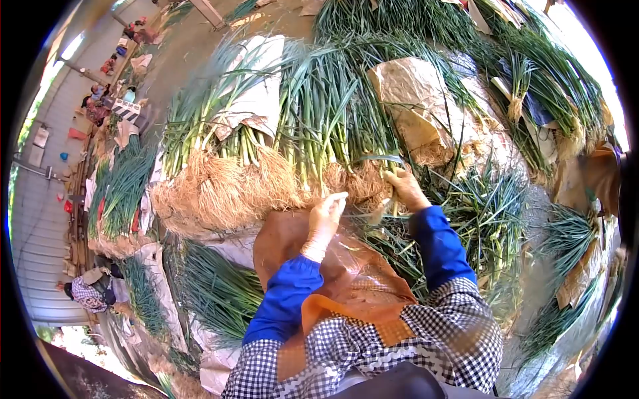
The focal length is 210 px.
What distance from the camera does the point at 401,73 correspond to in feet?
2.031

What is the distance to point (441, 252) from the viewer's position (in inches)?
15.44

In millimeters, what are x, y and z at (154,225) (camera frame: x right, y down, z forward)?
(-1364, 186, 1240)

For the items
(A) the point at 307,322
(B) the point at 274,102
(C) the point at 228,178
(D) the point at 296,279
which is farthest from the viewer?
(B) the point at 274,102

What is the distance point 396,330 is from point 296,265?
0.821ft

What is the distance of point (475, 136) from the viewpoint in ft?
1.894

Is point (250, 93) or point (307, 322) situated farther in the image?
point (250, 93)

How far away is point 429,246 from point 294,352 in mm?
361

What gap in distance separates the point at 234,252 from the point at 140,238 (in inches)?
43.32

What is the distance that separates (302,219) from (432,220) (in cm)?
32.8

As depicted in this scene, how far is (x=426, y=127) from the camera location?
1.867 feet

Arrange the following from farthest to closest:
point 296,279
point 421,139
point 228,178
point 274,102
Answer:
1. point 421,139
2. point 274,102
3. point 228,178
4. point 296,279

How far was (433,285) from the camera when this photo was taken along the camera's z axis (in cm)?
38.1

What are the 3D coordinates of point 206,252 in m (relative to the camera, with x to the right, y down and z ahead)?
(-0.618, 0.270, 0.942)

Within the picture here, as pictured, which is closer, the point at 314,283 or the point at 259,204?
the point at 314,283

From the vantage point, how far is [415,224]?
46.6cm

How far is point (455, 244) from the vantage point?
1.269ft

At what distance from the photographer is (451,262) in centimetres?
37.3

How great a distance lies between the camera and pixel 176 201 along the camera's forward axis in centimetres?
47.2

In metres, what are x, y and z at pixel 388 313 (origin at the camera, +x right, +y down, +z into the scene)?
(0.111, 0.186, 0.291)

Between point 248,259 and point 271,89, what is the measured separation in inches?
29.95

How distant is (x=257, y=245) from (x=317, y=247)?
0.293m

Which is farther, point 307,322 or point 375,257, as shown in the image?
point 375,257
